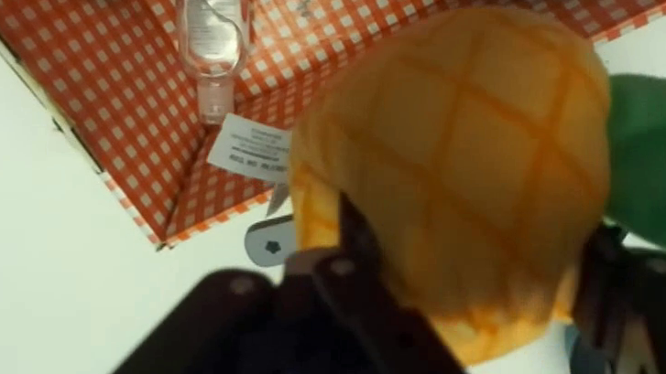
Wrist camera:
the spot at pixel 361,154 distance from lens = 6 in
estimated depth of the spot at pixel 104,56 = 12 in
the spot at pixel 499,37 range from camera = 6 in
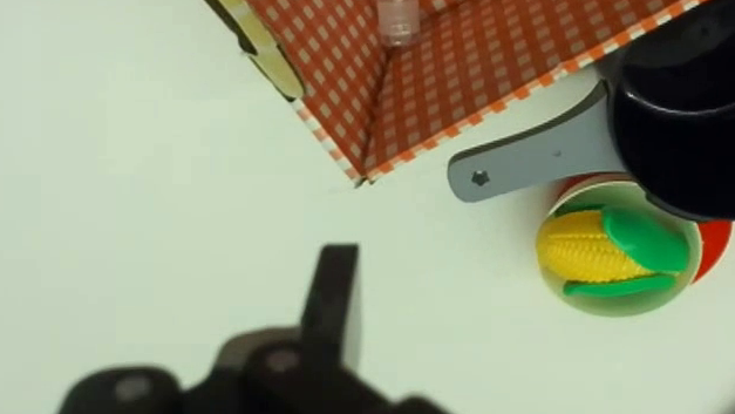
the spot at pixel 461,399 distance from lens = 22 in
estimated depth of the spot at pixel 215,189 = 19 in
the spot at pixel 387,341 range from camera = 21 in
